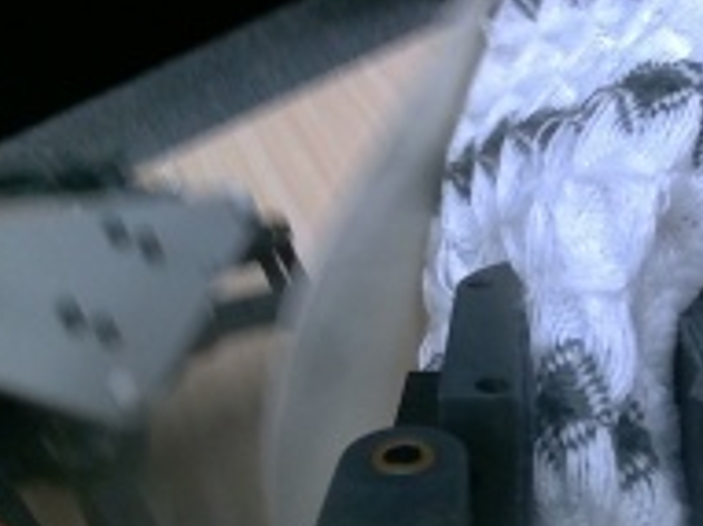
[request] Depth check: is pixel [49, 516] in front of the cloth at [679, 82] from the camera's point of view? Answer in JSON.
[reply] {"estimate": false}
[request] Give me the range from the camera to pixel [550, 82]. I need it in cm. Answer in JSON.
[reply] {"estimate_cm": 11.2}
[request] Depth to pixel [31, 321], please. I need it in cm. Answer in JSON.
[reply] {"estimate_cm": 17.5}
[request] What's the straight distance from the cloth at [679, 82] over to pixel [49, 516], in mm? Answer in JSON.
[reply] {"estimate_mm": 179}
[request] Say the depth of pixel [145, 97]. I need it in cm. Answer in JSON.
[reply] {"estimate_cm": 144.0}
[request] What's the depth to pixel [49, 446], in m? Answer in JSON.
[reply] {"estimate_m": 0.212}
